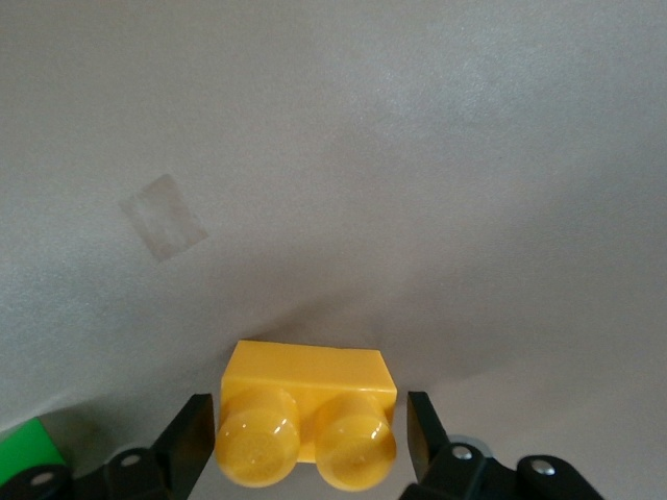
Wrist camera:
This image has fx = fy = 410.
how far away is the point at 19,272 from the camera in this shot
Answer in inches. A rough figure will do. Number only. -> 6
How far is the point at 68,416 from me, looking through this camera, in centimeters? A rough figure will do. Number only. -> 17
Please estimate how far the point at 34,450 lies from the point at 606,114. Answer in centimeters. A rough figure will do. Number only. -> 28
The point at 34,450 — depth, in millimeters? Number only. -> 160
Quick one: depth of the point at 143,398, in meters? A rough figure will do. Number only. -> 0.17
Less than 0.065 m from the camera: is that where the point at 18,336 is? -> No
